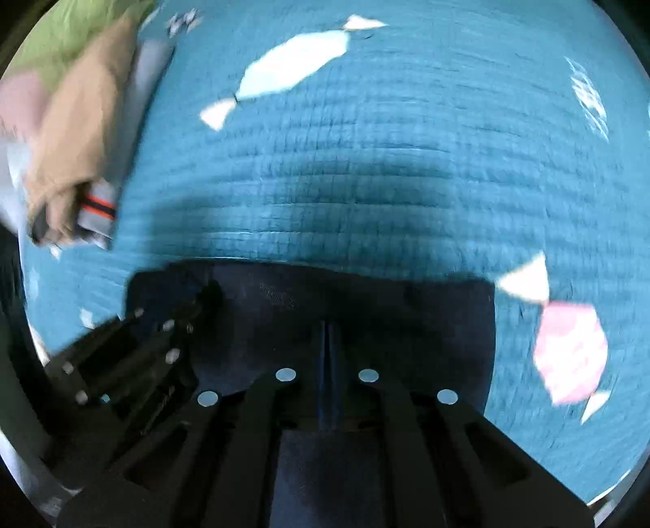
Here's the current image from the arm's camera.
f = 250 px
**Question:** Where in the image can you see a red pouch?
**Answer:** Not in the image

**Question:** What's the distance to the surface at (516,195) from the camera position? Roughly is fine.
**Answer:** Roughly 13 centimetres

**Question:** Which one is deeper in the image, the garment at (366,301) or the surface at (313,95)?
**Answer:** The surface at (313,95)

